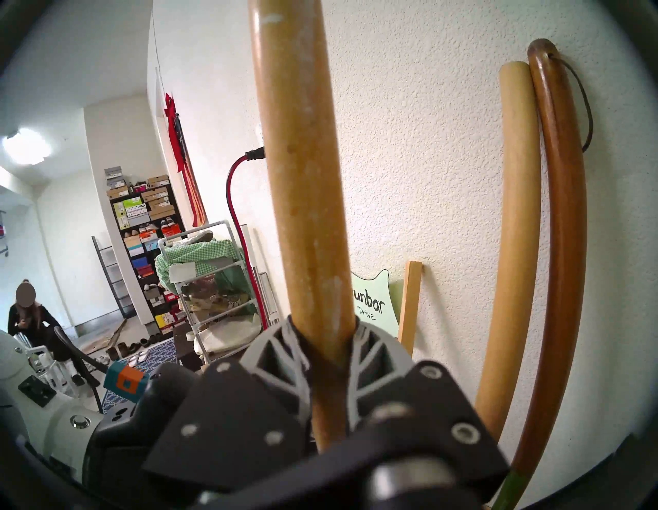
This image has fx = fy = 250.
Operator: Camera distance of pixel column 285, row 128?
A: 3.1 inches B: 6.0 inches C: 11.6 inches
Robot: A: 3.1 inches
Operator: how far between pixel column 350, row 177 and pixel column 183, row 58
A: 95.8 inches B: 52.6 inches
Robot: B: 52.6 inches
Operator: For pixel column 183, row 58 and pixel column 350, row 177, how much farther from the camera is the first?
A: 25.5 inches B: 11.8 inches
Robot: A: 25.5 inches
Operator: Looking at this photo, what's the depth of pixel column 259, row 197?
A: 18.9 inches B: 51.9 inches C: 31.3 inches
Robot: C: 31.3 inches
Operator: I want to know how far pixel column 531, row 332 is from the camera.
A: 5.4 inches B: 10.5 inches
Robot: B: 10.5 inches
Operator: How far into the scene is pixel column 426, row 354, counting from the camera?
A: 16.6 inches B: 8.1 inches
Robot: A: 16.6 inches
